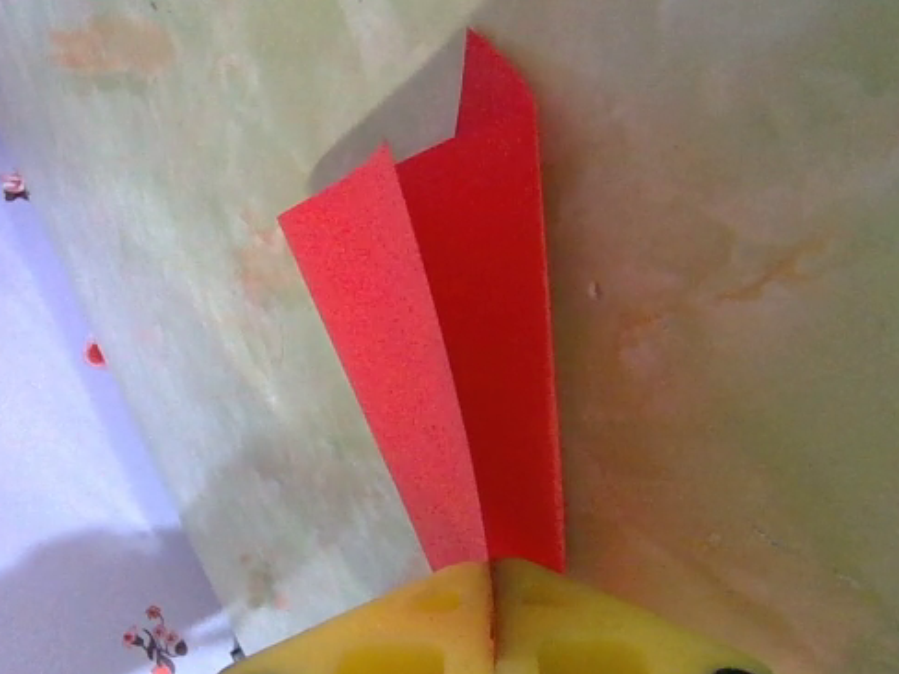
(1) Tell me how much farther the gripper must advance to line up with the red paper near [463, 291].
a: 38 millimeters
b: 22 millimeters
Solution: b
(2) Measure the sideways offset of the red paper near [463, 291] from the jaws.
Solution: 4 millimeters left.
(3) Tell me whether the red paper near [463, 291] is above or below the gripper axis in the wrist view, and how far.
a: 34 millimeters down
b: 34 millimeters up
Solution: b
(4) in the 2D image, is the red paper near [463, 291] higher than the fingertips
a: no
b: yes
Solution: b
